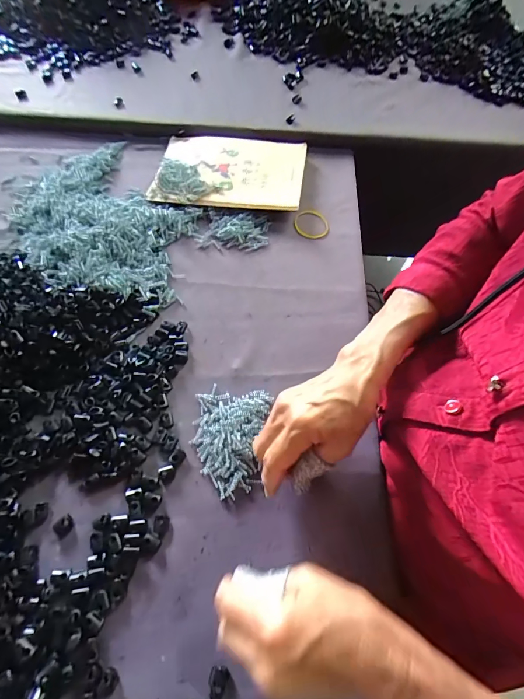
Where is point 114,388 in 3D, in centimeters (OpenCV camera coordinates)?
(-14.8, 4.0, 35.4)

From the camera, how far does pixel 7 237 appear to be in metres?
0.458

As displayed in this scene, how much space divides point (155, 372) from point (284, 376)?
134 mm

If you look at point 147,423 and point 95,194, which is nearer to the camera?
point 147,423

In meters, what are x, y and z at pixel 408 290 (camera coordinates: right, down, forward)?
(0.135, -0.054, 0.324)

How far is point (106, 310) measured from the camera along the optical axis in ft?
1.281

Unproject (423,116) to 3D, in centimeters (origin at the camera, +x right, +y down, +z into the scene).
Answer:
(26.5, -38.0, 57.5)

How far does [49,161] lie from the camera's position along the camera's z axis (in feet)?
1.738

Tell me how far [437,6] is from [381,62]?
240 millimetres

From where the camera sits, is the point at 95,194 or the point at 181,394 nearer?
the point at 181,394

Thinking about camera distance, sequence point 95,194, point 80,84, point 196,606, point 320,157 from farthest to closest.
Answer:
point 80,84 > point 320,157 > point 95,194 > point 196,606

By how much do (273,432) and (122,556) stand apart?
0.163 metres

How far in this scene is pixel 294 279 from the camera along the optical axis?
432 mm

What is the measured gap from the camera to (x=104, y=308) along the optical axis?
0.390 metres

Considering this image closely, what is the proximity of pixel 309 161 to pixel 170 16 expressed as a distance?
0.481 metres

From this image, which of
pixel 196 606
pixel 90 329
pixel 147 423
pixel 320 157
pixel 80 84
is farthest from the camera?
pixel 80 84

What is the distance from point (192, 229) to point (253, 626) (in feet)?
1.390

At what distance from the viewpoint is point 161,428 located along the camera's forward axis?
0.341 meters

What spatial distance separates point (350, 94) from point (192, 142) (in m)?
0.296

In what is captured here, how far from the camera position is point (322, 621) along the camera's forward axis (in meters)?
0.202

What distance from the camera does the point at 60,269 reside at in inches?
16.16

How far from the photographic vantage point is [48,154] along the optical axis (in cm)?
53.8
